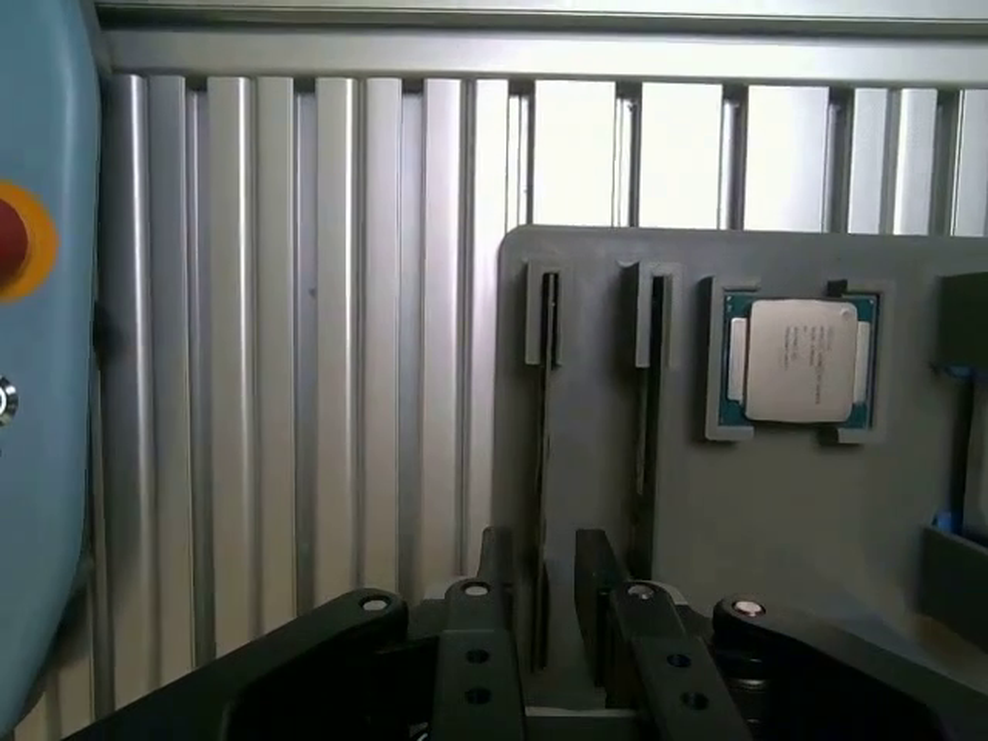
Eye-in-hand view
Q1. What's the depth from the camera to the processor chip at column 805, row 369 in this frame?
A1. 209 mm

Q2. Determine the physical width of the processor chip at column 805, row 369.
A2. 38 mm

